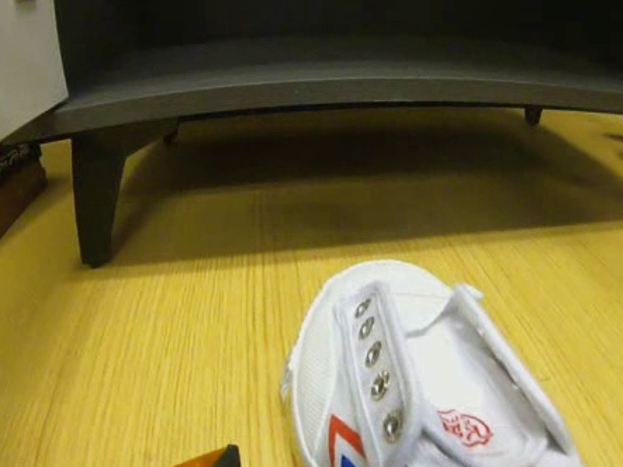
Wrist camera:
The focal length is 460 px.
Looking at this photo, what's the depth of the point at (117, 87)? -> 23.3cm.
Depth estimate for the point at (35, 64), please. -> 17.7cm.
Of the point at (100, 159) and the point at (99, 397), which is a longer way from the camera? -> The point at (100, 159).
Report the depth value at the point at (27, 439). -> 16.6cm.
